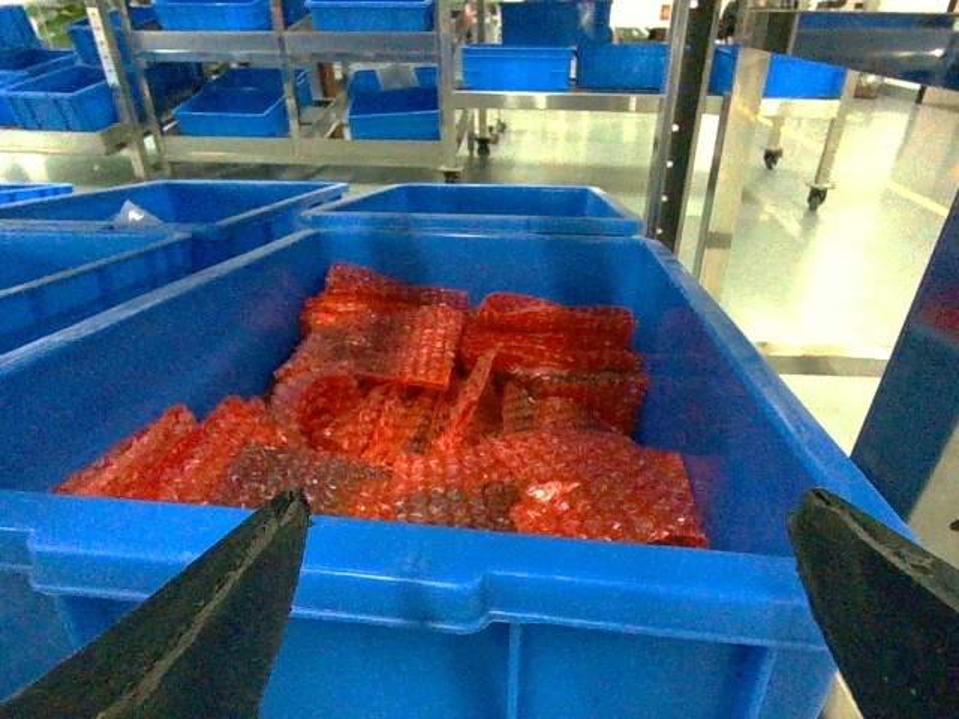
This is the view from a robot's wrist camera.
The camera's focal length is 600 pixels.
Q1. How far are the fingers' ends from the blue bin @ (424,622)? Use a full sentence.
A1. The distance separating the blue bin @ (424,622) from the fingertips is 2.6 in.

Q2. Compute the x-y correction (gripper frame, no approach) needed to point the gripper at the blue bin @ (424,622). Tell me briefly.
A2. Move the gripper 1.0 in left and 2.2 in down.

